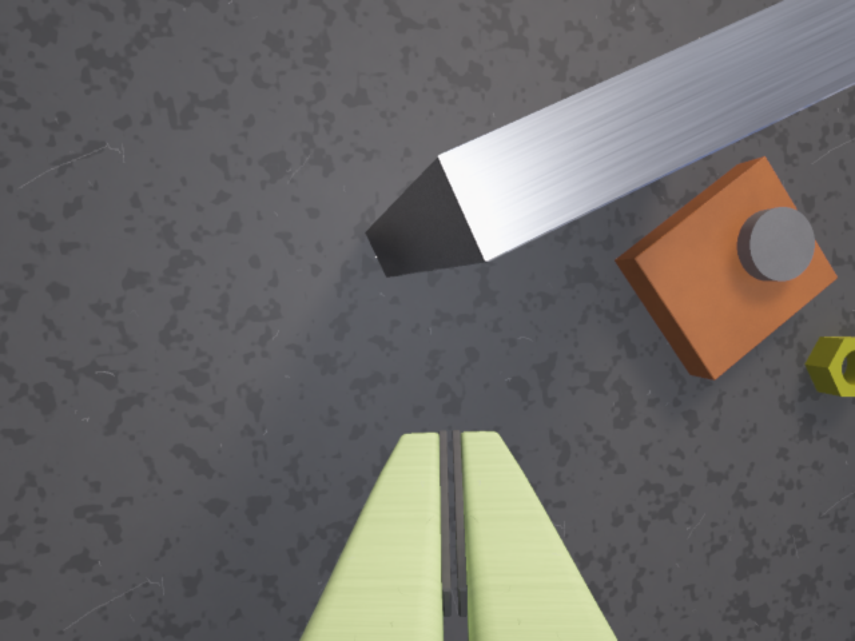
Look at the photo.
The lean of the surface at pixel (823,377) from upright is 1 degree.
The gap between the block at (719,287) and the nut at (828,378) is 3.2 cm.
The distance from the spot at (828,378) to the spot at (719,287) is 9.0 cm.
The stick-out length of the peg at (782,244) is 1.0 cm.
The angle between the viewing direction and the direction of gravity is 11 degrees.
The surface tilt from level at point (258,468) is 0 degrees.
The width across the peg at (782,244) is 3.7 cm.
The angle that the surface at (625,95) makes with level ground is 0 degrees.
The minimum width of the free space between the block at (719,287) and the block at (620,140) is 3.1 cm.
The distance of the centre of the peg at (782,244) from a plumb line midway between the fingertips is 21.8 cm.
